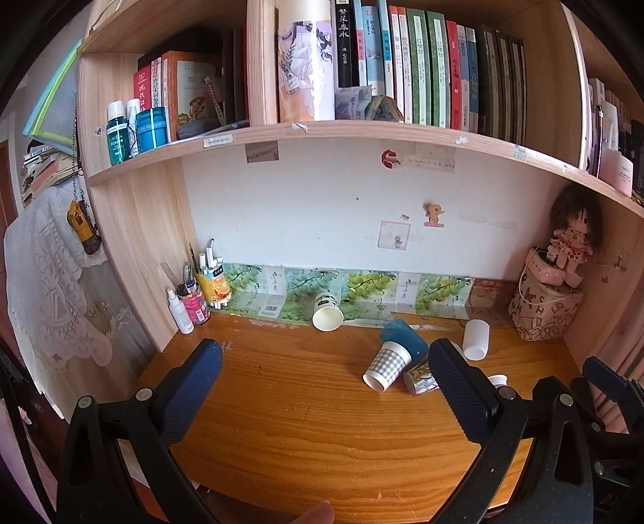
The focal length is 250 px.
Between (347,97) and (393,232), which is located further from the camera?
(393,232)

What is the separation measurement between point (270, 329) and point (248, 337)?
2.39 inches

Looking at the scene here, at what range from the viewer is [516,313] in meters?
0.544

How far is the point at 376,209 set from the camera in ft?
1.793

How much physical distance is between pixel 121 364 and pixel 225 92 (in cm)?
67.2

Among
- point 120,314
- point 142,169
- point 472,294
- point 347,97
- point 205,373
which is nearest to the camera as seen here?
point 205,373

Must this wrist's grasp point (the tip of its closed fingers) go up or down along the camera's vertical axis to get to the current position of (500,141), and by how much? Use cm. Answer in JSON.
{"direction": "up", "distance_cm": 16.4}

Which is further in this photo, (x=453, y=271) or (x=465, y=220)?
(x=453, y=271)

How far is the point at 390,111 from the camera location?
233mm

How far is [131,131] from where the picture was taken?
307mm

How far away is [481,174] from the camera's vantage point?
44.7cm

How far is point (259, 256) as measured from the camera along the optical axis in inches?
26.40

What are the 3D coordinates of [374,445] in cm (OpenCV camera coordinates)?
(9.1, 30.6, 34.7)

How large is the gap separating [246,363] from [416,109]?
593 mm

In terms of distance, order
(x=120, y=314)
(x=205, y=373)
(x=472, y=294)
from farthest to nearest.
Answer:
(x=472, y=294), (x=120, y=314), (x=205, y=373)

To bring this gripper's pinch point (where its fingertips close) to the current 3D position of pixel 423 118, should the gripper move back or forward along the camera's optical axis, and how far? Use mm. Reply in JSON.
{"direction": "forward", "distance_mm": 166}

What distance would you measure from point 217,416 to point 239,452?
0.300 ft

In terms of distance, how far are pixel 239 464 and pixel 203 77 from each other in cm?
76.7

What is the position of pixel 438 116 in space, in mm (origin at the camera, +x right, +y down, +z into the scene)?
(174, -231, 288)

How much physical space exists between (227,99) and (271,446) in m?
0.609

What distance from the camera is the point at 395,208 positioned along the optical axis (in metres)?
0.536

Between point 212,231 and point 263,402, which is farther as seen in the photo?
point 212,231

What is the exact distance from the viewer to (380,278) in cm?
64.0

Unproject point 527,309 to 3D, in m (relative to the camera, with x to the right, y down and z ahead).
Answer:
(0.548, 0.103, 0.484)

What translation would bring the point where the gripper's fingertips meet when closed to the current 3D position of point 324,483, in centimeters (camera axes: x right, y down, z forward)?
(0.3, 31.0, 16.0)

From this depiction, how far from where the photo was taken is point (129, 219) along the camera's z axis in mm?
409

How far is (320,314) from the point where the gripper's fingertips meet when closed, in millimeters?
456
